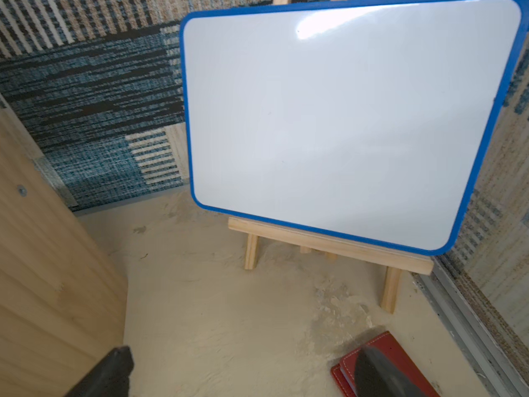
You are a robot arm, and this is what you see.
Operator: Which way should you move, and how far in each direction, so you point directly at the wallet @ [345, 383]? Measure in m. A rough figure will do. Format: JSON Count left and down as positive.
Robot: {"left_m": -0.10, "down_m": 0.19}
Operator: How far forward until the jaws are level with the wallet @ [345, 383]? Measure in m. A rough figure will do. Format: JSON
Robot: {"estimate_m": 0.12}
